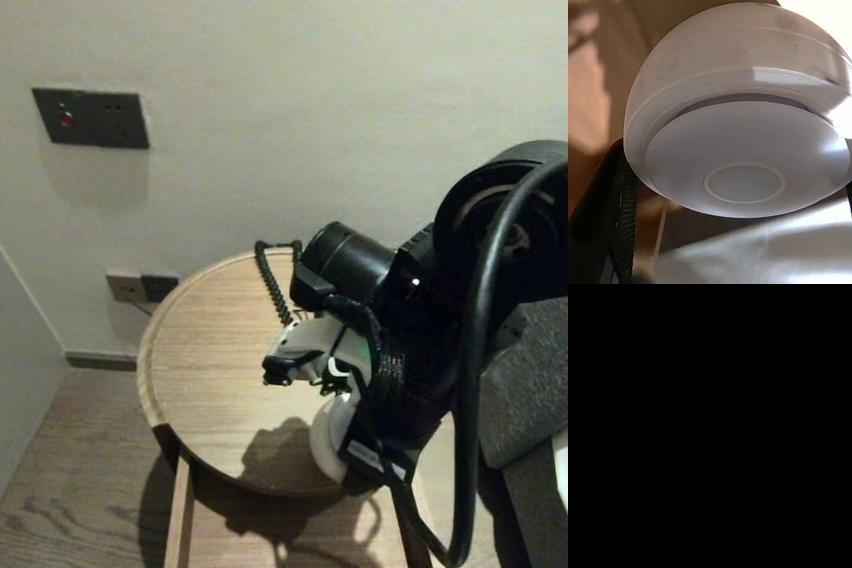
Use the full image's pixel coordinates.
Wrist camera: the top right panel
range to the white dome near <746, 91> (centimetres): 7.4
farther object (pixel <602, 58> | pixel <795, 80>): pixel <602, 58>
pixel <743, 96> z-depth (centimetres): 7.5
